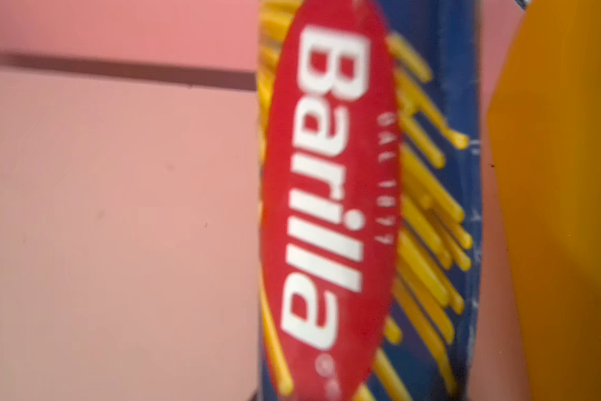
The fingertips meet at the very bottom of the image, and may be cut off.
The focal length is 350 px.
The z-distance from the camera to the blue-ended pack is 2.4 in.
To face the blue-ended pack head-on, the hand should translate 0.1 in to the right and 3.1 in up.
